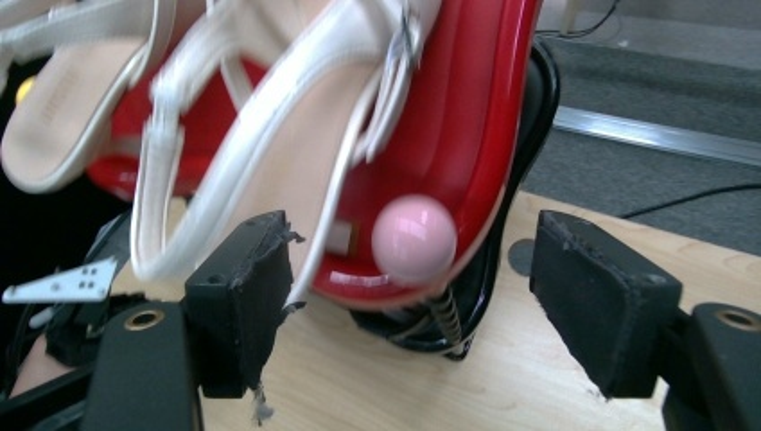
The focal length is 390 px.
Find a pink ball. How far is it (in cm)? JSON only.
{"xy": [413, 230], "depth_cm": 14.1}
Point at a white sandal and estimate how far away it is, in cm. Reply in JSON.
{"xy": [374, 36], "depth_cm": 12.9}
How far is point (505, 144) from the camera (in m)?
0.159
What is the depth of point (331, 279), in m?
0.176
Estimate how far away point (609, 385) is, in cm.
7.2
